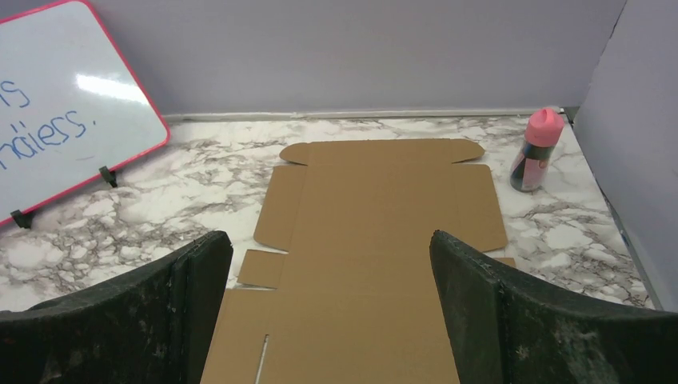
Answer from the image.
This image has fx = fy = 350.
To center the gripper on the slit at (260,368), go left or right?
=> Left
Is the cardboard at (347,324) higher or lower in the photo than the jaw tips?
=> Lower
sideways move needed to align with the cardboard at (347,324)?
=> Right 1.3 cm
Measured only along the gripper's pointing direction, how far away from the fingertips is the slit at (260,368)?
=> 2.4 cm
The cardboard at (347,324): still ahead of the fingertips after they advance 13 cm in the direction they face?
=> Nope
